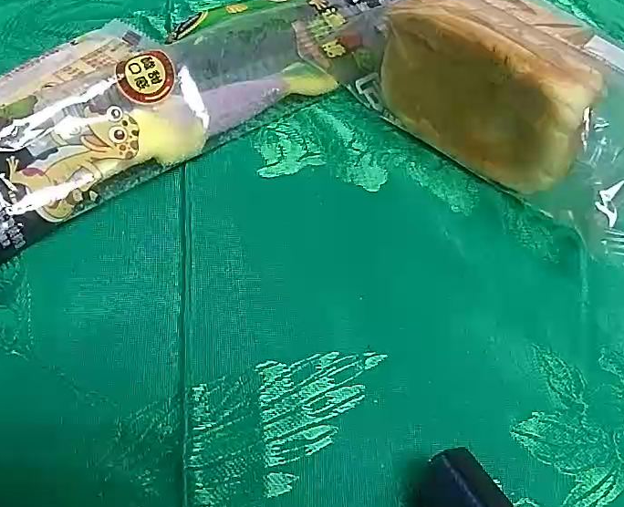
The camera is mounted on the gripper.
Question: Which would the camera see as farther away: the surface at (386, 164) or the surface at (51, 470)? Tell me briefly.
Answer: The surface at (386, 164), I'd say.

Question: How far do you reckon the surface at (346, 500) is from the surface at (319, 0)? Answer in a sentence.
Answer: I get 6.8 inches.

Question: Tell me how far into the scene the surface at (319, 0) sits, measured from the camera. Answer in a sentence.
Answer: I'd say 7.9 inches.

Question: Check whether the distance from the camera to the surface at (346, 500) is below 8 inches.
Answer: yes

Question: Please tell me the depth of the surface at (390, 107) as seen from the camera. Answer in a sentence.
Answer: I'd estimate 7.5 inches.

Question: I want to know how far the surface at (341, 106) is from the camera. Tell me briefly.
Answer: Roughly 7.8 inches from the viewpoint.

